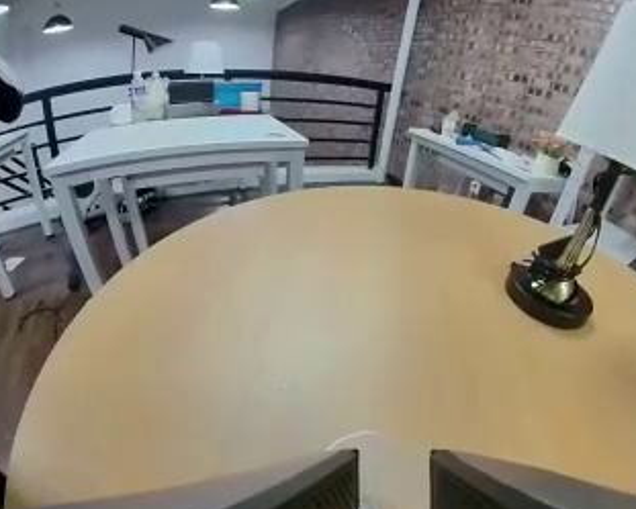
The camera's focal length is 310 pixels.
In camera coordinates, the point at [516, 117] has a depth of 1.7 m.
The point at [332, 105] lies at a distance from the point at [371, 166] of about 0.8 m.
The real-world distance between the point at [279, 125] and the point at [516, 117] is approximately 1.6 m.
Ranking the point at [279, 125] and the point at [483, 287] by depth, the farther comes out as the point at [279, 125].
